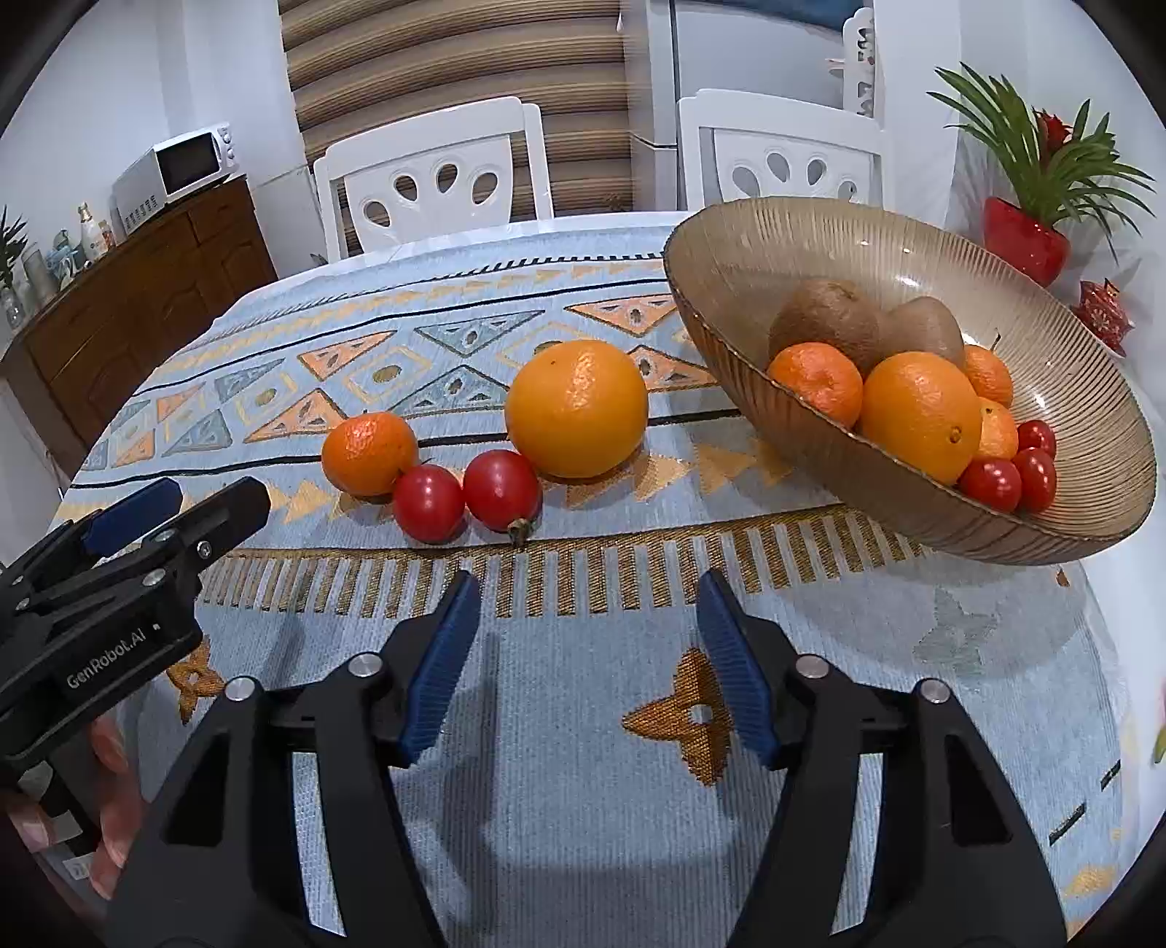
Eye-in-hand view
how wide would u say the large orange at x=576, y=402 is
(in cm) Maybe 5.3 cm.
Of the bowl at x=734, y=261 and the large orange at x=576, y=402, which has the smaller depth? The nearer one is the large orange.
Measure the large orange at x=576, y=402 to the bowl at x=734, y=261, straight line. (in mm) 149 mm or so.
